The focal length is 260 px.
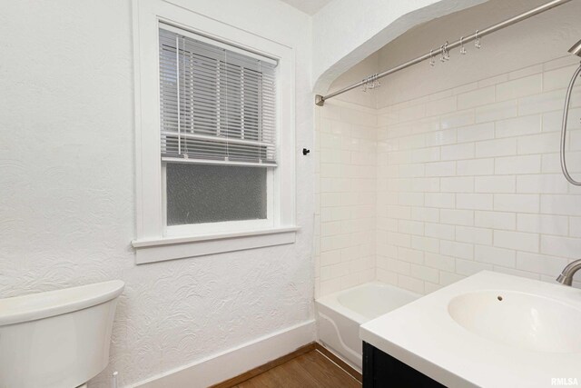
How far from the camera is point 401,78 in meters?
2.21

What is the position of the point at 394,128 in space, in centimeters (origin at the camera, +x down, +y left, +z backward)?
(-57, -90, -227)

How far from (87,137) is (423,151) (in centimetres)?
217

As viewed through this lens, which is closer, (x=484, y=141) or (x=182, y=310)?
(x=182, y=310)

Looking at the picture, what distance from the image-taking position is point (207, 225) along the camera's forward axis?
5.28ft

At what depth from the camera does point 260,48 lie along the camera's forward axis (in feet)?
5.52

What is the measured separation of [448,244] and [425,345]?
1.50 metres

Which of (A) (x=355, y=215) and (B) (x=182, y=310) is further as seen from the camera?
(A) (x=355, y=215)

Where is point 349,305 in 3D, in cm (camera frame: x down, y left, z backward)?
(92, -48, -216)

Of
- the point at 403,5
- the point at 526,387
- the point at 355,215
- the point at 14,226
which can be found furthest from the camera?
the point at 355,215

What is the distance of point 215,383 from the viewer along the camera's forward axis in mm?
1570

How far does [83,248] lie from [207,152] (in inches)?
30.1

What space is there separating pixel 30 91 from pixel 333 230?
6.26 ft

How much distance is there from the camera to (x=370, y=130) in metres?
2.35

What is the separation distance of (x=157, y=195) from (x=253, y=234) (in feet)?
2.00

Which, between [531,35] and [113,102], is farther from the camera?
[531,35]

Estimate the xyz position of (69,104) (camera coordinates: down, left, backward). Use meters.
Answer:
(-0.40, 0.99, -1.17)

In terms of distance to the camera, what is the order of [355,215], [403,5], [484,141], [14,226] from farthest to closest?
[355,215] > [484,141] > [403,5] > [14,226]

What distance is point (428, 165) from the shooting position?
2.04 metres

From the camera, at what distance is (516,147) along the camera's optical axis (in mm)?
1607

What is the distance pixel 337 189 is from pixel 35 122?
5.90ft

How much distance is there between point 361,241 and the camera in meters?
2.32

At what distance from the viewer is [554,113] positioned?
1471 mm
